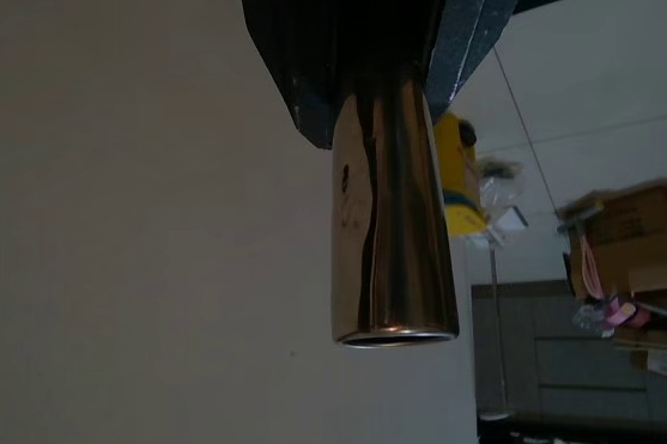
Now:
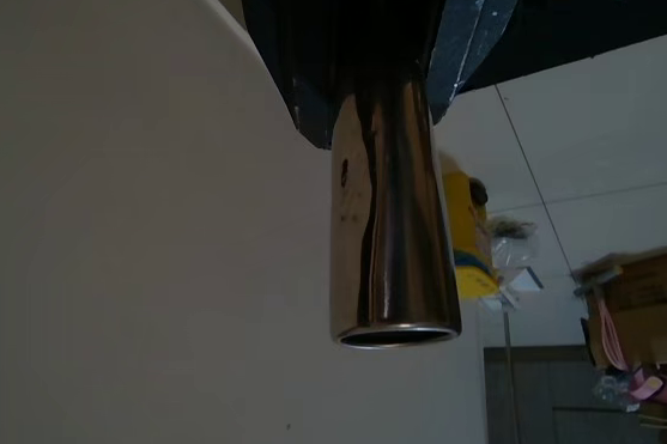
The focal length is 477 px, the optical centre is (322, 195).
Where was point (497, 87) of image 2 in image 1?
hidden
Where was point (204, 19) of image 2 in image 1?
out of view
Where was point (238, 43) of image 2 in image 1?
out of view
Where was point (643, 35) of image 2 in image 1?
out of view
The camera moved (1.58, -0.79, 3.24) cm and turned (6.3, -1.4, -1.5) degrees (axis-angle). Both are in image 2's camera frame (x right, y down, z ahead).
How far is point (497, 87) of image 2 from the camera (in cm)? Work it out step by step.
In image 1: hidden, so can't triangulate
Depth ≈ 110.5 cm
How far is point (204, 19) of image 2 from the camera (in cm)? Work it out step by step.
In image 1: out of view, so can't triangulate
Depth ≈ 85.0 cm
